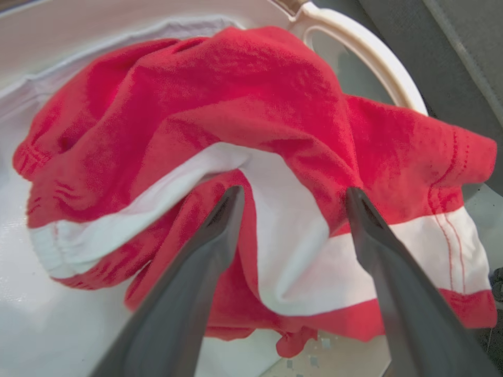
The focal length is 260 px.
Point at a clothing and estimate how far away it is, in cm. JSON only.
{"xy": [197, 115], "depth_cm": 10.9}
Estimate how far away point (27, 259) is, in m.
0.14
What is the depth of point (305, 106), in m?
0.11
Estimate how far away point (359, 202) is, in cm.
9.3
